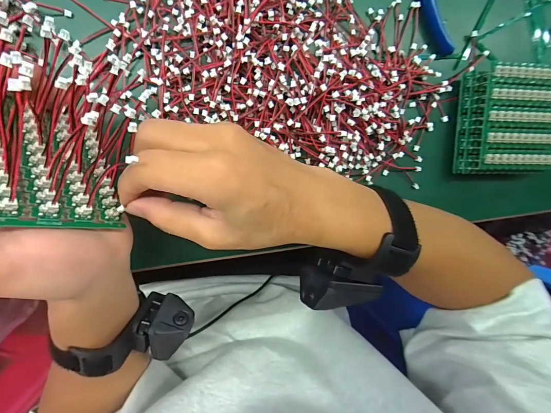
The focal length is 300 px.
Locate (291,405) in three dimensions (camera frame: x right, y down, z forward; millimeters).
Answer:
(13, 177, 275)

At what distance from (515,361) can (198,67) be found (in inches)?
12.43

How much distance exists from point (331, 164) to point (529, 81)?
0.183 m

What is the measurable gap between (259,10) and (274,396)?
332 mm

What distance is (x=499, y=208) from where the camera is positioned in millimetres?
333

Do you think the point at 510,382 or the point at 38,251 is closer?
the point at 38,251

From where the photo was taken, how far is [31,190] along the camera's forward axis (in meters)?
0.144

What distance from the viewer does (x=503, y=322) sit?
247 mm

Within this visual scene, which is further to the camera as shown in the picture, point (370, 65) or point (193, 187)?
point (370, 65)

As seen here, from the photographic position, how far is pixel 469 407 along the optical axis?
228 mm

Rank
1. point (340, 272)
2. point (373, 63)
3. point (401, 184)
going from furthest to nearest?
point (401, 184), point (373, 63), point (340, 272)

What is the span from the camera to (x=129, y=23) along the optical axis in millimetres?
220

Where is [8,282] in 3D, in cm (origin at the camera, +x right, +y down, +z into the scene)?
(-11.8, 3.3, 12.6)

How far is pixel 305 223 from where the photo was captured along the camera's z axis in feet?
0.591

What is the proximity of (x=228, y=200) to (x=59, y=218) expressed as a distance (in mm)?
89

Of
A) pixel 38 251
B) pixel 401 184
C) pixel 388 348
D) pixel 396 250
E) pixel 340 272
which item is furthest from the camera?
pixel 388 348

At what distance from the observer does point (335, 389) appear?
0.293 m

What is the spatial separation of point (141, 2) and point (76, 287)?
20.6cm

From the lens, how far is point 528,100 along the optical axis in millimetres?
267

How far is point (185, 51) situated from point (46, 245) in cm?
16.8

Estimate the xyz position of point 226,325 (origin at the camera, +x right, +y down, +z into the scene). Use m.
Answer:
(-0.060, 0.142, 0.361)

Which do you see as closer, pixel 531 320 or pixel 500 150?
pixel 531 320

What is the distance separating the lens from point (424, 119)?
0.919ft
